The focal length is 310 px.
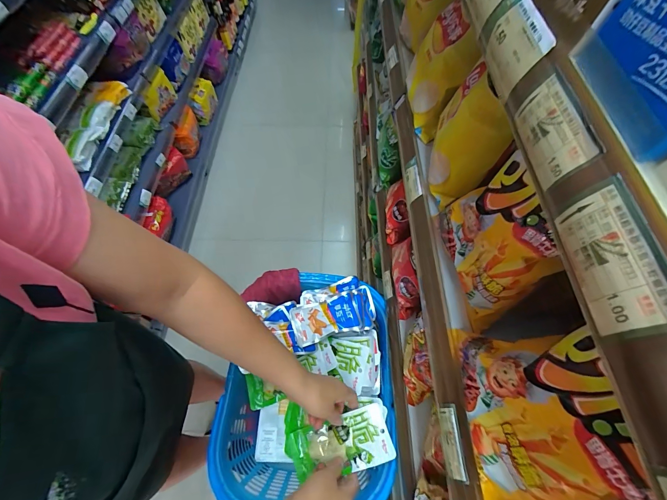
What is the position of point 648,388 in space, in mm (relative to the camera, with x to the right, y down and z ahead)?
(114, 50, 110)

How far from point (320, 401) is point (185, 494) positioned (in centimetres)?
156.2

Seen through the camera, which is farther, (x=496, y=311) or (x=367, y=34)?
(x=367, y=34)

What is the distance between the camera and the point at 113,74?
1.084m

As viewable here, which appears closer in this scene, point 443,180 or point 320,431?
point 443,180

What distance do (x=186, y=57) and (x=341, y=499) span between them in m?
1.720

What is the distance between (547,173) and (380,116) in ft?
2.190

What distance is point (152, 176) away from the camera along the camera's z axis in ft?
4.107

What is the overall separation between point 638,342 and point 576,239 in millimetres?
48

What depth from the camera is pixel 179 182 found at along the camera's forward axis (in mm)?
1371

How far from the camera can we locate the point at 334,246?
1.459m

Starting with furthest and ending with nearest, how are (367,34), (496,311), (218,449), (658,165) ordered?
1. (367,34)
2. (218,449)
3. (496,311)
4. (658,165)

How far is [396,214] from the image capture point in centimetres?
61.0

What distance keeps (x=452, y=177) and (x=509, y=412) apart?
0.249 metres

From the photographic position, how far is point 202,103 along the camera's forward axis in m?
1.465

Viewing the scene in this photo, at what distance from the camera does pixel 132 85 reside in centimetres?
115.2

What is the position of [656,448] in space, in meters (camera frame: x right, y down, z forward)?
(0.113, 0.070, 0.107)

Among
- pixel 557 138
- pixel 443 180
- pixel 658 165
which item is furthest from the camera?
pixel 443 180

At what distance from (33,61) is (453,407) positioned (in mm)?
1194

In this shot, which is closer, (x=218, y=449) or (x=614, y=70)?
(x=614, y=70)

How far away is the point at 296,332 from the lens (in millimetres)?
568

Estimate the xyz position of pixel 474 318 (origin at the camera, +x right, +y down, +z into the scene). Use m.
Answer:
(0.150, 0.074, 0.326)

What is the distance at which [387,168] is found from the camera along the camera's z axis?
68.7cm
